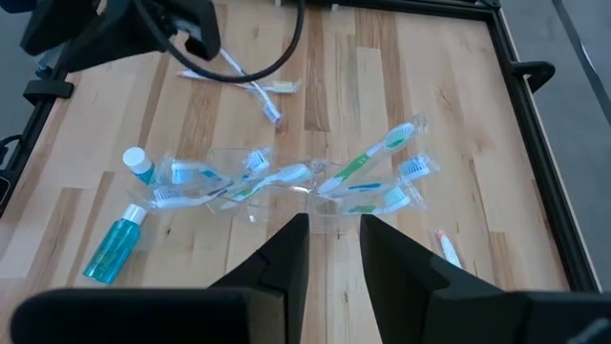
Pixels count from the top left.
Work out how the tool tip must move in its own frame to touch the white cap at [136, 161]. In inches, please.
7.4 in left / 1.8 in down / 8.2 in forward
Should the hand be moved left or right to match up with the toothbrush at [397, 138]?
right
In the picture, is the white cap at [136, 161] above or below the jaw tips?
above
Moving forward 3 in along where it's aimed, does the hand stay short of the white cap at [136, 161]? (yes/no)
yes
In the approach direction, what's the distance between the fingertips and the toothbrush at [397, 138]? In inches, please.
6.5 in
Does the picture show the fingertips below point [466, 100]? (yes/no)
yes
